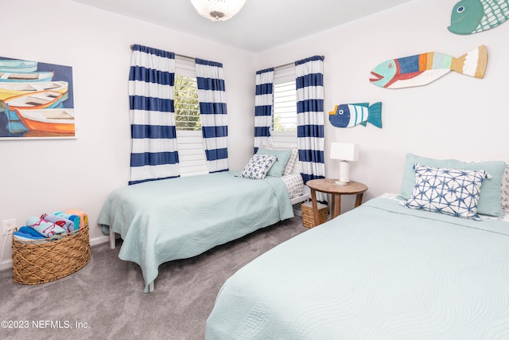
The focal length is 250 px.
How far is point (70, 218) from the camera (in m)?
2.221
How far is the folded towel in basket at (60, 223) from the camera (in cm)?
214.8
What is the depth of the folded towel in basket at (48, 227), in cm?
206.2
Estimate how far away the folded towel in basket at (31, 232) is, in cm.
204.9
